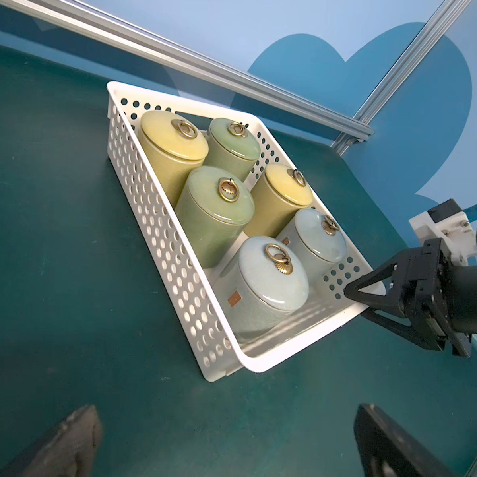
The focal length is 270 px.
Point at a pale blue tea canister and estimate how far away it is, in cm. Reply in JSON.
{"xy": [318, 243], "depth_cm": 30.3}
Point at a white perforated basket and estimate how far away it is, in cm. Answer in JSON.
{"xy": [165, 247], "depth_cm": 26.0}
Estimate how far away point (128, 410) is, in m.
0.209
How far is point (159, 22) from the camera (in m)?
0.435
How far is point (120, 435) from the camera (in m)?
0.199
